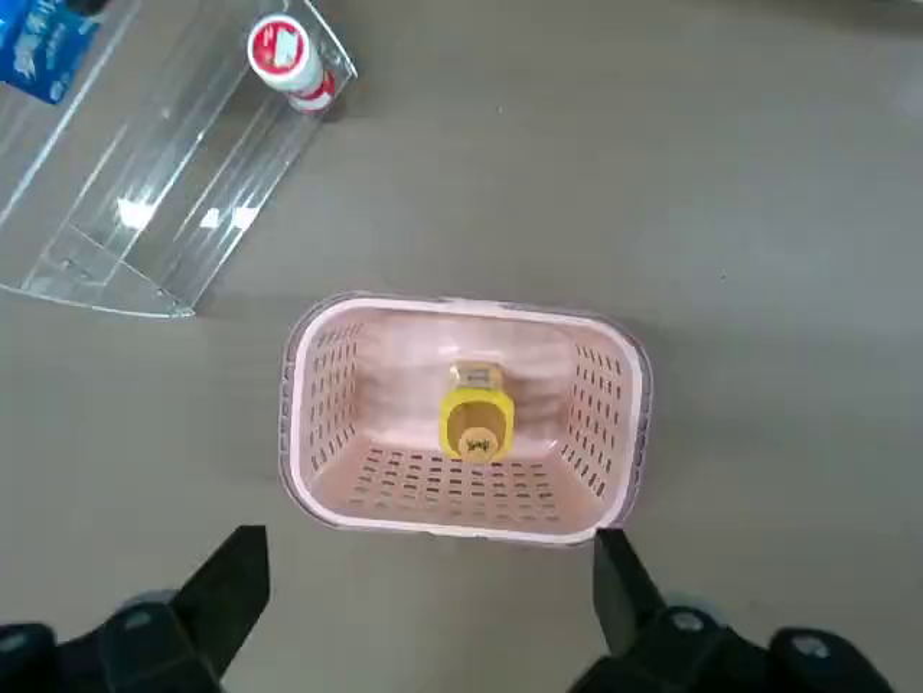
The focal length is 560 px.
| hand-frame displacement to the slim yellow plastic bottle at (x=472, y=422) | right: 10 mm, down: 37 mm, forward: 276 mm |
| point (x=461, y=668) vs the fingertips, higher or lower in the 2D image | lower |
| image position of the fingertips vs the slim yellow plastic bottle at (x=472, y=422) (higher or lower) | lower |
